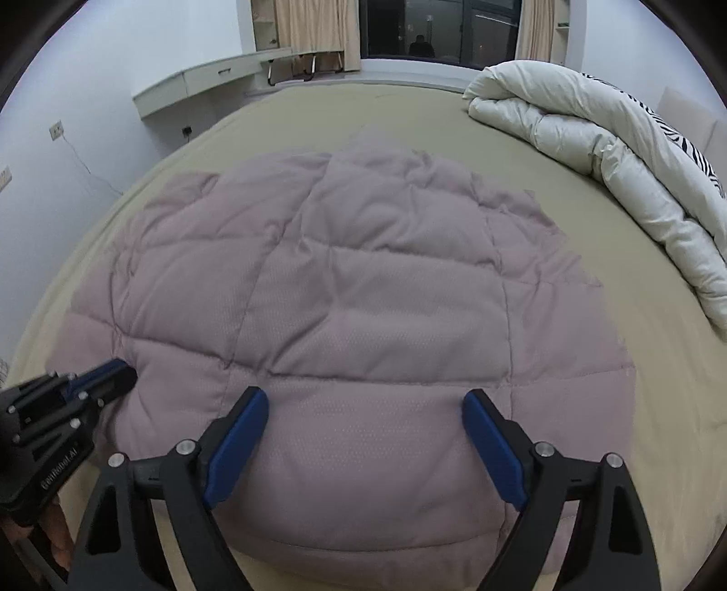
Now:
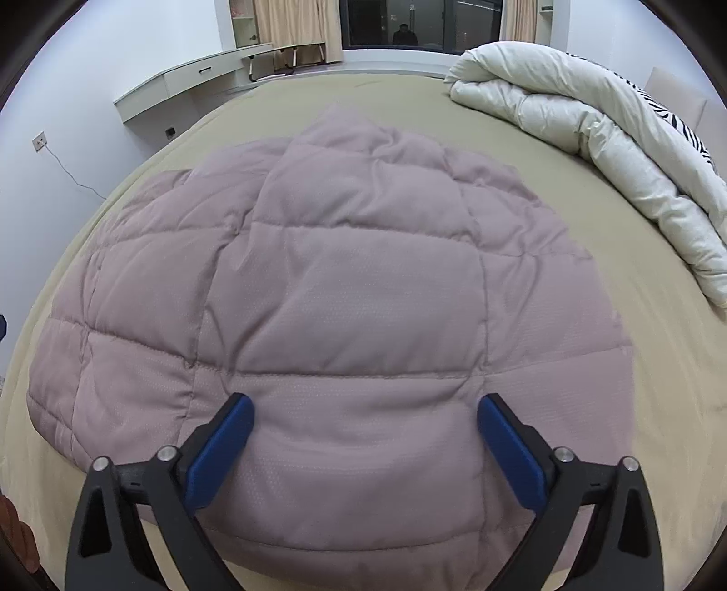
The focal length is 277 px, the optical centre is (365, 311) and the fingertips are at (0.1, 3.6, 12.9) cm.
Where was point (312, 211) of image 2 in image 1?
[355, 235]
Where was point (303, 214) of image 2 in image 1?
[347, 237]
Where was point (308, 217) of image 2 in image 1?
[351, 240]
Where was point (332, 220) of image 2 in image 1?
[374, 245]
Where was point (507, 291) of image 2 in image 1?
[526, 314]
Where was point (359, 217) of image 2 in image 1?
[397, 243]
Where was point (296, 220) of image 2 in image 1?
[340, 242]
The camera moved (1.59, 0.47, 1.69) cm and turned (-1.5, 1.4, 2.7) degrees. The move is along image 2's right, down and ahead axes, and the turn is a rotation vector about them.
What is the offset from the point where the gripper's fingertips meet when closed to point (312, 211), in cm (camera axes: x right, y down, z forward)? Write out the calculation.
Match in image 1: (355, 235)
Lens distortion: too large to triangulate
Depth by eye ≈ 14.1 cm
Right of the camera ≈ -2.9 cm
Down from the camera ≈ -5.5 cm
Offset = (right, down, depth) - fingertips = (-2.9, -5.5, 14.1) - (0.1, 3.6, 12.9) = (-3.0, -9.1, 1.2) cm
Between the fingers? no
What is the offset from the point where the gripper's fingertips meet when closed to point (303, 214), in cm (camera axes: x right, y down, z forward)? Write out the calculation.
Match in image 1: (347, 237)
Lens distortion: too large to triangulate
Depth by eye ≈ 14.0 cm
Right of the camera ≈ -3.3 cm
Down from the camera ≈ -5.3 cm
Offset = (right, down, depth) - fingertips = (-3.3, -5.3, 14.0) - (0.1, 3.6, 12.9) = (-3.4, -8.9, 1.1) cm
Between the fingers? no
